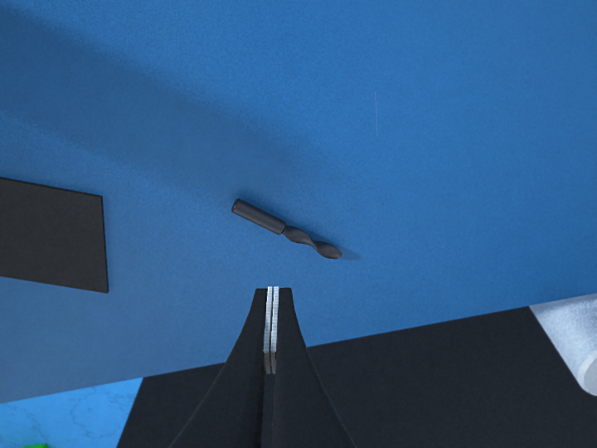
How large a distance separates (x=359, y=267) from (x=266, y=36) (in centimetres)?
16.5

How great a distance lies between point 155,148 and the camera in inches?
9.40

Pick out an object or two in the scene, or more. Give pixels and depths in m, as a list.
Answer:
- tile [52,236]: 0.273 m

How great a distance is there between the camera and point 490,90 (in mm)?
217

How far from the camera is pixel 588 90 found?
0.22m

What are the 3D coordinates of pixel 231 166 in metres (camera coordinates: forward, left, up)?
(0.245, 0.041, 0.036)

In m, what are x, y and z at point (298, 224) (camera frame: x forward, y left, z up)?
(0.268, 0.000, 0.000)

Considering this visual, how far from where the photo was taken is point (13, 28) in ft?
0.67

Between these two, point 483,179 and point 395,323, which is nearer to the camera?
point 483,179

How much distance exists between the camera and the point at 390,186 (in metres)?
0.25

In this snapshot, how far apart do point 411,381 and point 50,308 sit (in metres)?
0.55

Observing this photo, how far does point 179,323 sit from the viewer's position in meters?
0.32

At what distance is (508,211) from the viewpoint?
260 millimetres

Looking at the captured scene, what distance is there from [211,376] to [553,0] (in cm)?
78.6

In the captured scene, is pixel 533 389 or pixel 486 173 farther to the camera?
pixel 533 389

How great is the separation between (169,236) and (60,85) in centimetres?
11.0

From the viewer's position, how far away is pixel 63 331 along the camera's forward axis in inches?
13.03

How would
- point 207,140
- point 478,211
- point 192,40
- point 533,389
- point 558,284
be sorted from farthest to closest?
point 533,389
point 558,284
point 478,211
point 207,140
point 192,40
